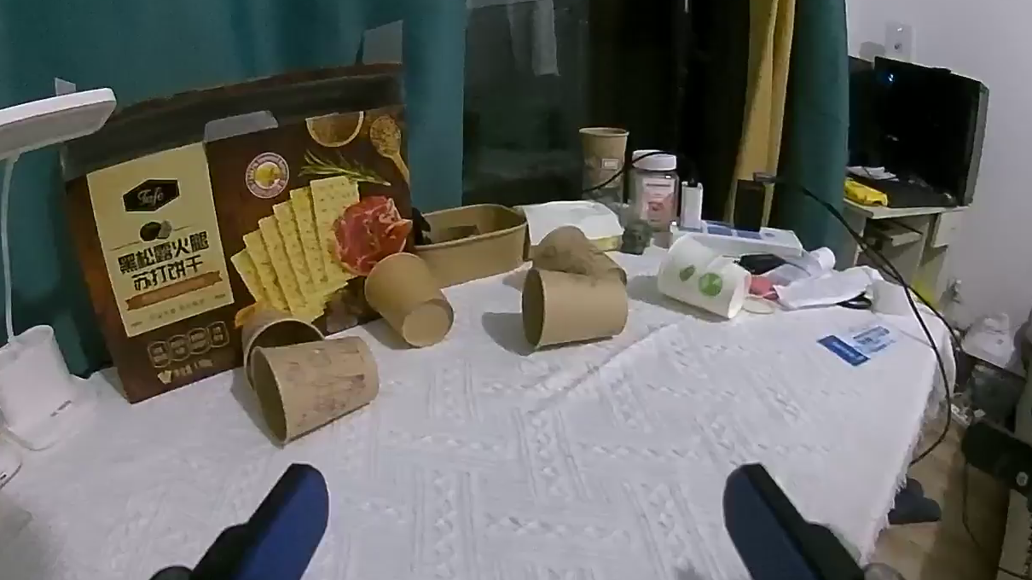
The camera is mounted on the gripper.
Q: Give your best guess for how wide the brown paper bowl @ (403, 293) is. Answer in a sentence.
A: From the image, the width of the brown paper bowl @ (403, 293) is estimated at 2.4 inches.
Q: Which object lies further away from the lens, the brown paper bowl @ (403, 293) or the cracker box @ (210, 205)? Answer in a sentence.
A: Comparing how far the brown paper bowl @ (403, 293) and the cracker box @ (210, 205) are from the camera, the farther is the brown paper bowl.
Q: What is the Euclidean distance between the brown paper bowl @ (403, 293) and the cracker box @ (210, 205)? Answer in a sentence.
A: Between the brown paper bowl @ (403, 293) and the cracker box @ (210, 205), the distance is 7.8 inches.
